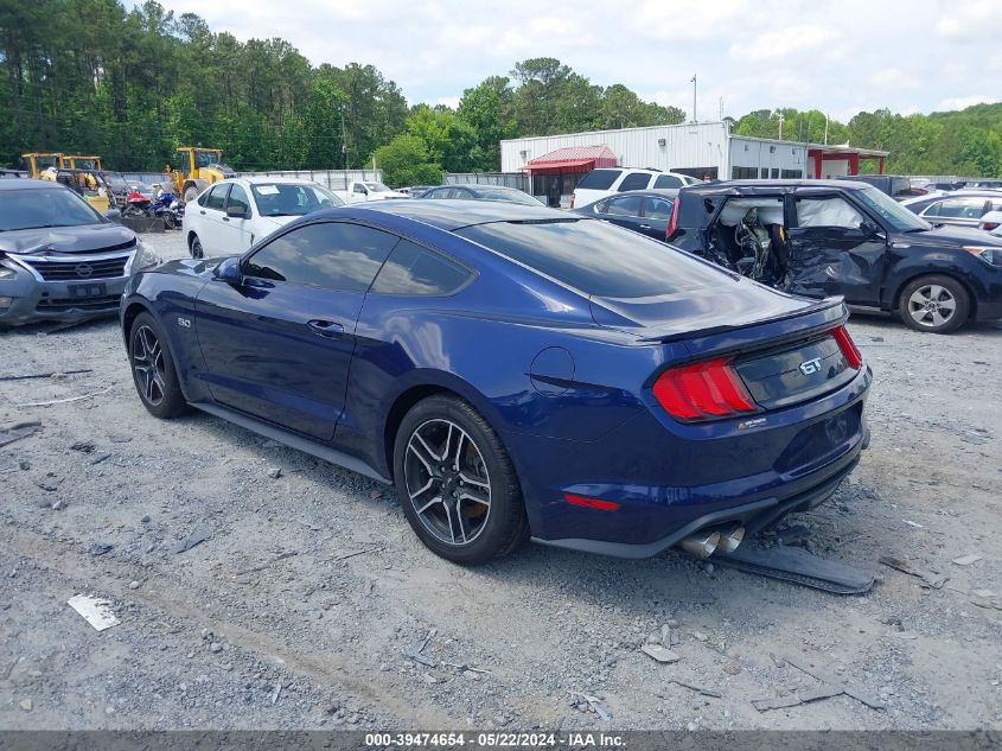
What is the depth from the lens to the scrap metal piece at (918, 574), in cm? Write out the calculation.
Opposite edges: (878, 561), (945, 585)
True span parallel to the image plane ~ 31.6 cm
Span in the image = sqrt((945 - 878)**2 + (585 - 561)**2) = 71 px
Focal length ~ 790 px
Distance from the camera = focal length * true span / span in the image = 790 * 31.6 / 71 = 351.6 cm
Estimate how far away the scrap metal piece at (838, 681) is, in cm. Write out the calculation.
Opposite edges: (784, 656), (883, 709)
True span parallel to the image plane ~ 38.8 cm
Span in the image = sqrt((883 - 784)**2 + (709 - 656)**2) = 112 px
Distance from the camera = focal length * true span / span in the image = 790 * 38.8 / 112 = 273.7 cm
